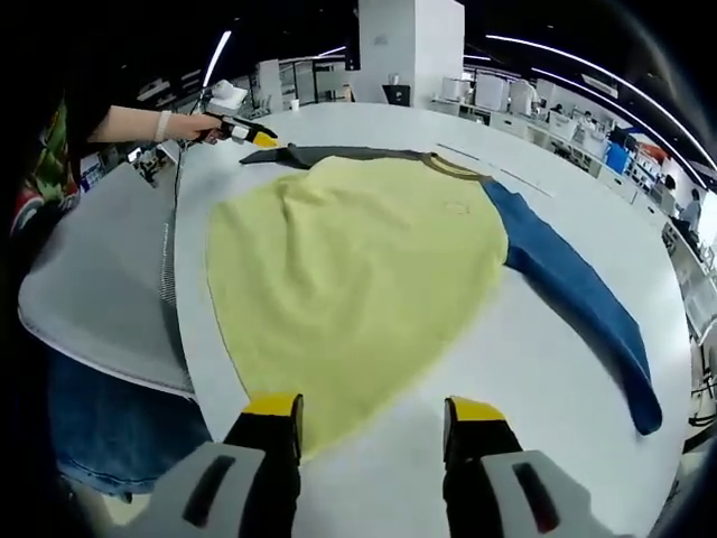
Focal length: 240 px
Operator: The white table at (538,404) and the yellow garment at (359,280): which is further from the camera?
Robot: The yellow garment
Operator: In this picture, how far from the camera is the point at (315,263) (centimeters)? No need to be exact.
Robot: 21 cm
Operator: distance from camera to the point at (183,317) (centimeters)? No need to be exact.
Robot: 18 cm
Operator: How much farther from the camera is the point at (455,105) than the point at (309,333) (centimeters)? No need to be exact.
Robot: 191 cm
